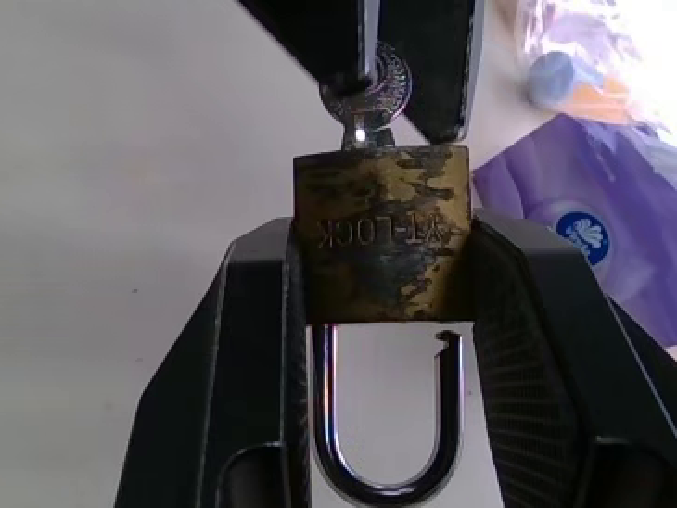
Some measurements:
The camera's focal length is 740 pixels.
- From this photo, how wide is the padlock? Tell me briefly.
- 2.2 cm, roughly.
